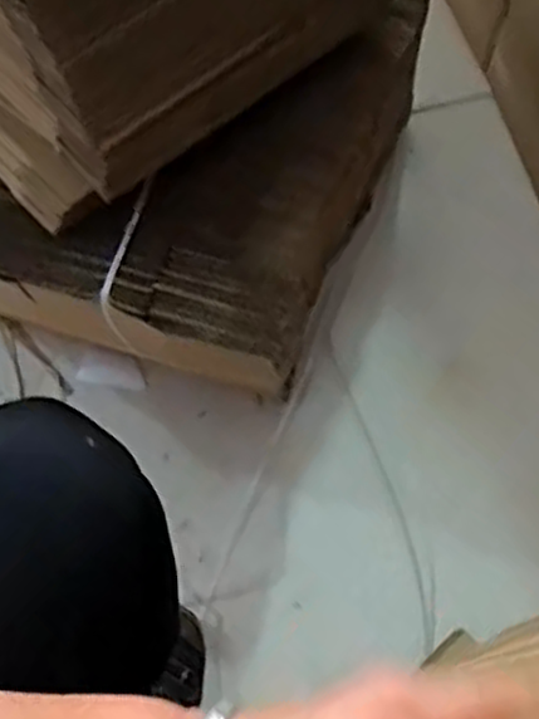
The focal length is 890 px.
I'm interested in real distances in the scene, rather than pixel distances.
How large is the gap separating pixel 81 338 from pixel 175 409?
11.4 cm

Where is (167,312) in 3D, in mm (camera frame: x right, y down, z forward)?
(-73, -34, 633)

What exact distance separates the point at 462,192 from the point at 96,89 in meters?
0.52

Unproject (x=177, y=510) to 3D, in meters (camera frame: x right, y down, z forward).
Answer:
(-0.084, 0.135, 0.811)

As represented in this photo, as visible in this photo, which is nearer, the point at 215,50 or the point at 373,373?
the point at 215,50

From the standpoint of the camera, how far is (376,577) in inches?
32.21

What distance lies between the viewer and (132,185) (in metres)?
0.63

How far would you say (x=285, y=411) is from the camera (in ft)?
2.75

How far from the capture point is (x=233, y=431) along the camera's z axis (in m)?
0.84

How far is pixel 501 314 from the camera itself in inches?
35.93

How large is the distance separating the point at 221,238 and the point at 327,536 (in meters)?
0.30

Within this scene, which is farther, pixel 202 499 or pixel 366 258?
pixel 366 258

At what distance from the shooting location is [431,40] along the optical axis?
3.389ft

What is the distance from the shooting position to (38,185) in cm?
63.4

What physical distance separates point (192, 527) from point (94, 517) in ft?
1.37

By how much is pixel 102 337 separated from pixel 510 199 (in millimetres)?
457

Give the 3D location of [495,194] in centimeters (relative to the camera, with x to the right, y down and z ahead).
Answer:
(23.9, -17.8, 96.8)

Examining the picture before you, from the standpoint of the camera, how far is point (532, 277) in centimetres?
93.1

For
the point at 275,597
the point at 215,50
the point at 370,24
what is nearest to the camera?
the point at 215,50

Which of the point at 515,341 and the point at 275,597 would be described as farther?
the point at 515,341

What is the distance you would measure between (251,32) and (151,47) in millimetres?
83

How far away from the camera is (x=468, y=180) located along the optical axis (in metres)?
0.97

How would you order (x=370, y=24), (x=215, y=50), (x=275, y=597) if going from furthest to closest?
(x=275, y=597), (x=370, y=24), (x=215, y=50)
